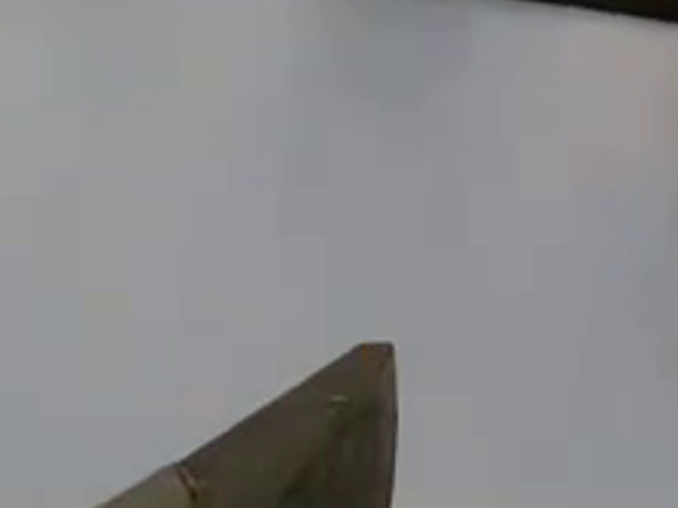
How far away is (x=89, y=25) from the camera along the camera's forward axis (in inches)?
17.59

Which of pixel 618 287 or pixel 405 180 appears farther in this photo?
pixel 405 180

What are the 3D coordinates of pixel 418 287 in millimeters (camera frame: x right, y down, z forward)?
(29, 12, 348)

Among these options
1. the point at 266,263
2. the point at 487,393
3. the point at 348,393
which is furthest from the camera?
the point at 266,263

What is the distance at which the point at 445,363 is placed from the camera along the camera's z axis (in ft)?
1.067

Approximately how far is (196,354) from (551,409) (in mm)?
114

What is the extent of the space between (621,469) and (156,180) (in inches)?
7.75

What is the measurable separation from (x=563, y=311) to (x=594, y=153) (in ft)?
0.321

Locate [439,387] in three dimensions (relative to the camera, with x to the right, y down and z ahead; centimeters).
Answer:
(3.3, 4.3, 31.8)

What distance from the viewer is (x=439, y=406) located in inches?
12.28

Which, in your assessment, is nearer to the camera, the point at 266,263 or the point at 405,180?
the point at 266,263

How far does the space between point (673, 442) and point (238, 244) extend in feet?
0.535

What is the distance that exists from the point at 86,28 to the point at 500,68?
0.598ft

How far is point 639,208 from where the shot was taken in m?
0.389

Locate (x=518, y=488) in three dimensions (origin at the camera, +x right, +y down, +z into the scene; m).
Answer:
(0.054, 0.070, 0.292)

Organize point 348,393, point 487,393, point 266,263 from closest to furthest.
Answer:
point 348,393 < point 487,393 < point 266,263

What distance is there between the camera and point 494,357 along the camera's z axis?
327 mm

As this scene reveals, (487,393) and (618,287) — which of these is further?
(618,287)

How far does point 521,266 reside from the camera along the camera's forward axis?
35.9 centimetres

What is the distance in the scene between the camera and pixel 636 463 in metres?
0.300

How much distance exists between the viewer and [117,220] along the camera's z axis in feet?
1.186

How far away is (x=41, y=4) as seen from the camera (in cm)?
45.5
